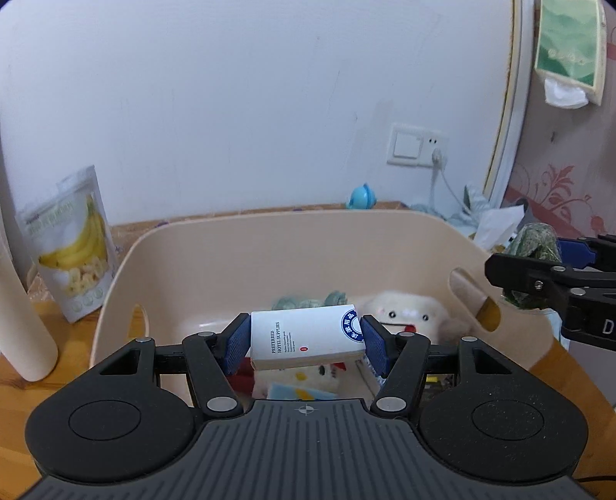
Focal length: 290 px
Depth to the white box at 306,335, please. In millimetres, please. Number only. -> 140
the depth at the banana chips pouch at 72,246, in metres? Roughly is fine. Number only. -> 0.24
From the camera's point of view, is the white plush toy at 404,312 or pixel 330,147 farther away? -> pixel 330,147
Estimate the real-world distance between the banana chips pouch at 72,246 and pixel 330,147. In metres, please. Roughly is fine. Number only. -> 0.46
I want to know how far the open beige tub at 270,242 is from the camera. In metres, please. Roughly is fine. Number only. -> 0.26
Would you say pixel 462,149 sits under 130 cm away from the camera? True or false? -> True.
